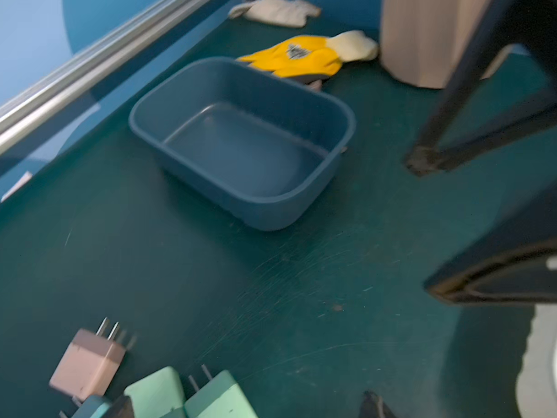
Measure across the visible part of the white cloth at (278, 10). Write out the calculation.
True size ≈ 14.7 cm
Edge pixels: (236, 5), (317, 16)
Size in pixels = √((317 - 236)² + (16 - 5)²) = 82 px
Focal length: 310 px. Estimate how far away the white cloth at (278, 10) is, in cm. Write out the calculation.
Depth = focal length · true size / size in pixels = 310 · 14.7 / 82 = 55.6 cm
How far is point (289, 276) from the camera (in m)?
0.290
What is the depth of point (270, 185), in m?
0.348
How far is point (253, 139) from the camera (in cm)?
39.1
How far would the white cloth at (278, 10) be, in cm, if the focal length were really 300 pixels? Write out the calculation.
Depth = focal length · true size / size in pixels = 300 · 14.7 / 82 = 53.8 cm
